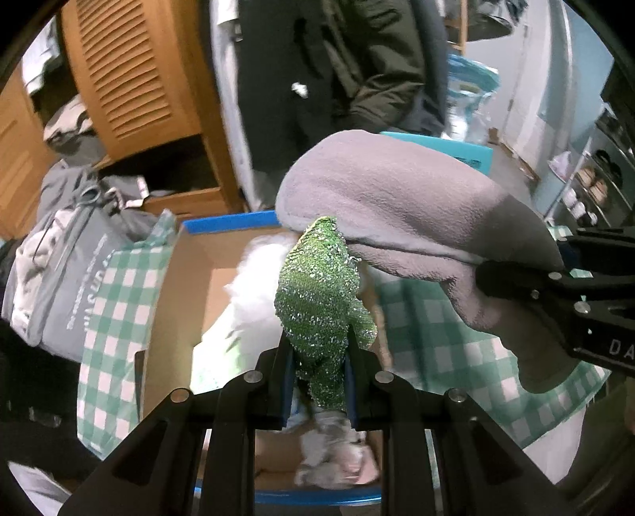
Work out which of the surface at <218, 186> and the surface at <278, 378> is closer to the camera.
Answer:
the surface at <278, 378>
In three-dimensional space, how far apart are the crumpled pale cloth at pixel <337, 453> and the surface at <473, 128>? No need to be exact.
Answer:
0.74 metres
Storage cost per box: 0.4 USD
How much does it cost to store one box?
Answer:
Storing one box costs 0.4 USD.
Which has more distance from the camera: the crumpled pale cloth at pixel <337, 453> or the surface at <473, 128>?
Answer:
the surface at <473, 128>
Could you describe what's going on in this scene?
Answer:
A black gripper is holding a glittery green ornament above an open cardboard box with blue edges, while a second gripper at the right holds a soft grey fabric item. The box rests on a green and white checked cloth. Around it are a wooden louvred cabinet, hanging jackets, a grey bag and a rack of shoes.
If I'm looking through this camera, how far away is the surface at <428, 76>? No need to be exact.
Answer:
0.37 metres
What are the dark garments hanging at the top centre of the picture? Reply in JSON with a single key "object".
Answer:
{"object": "jackets"}
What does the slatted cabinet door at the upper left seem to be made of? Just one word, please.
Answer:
Wood
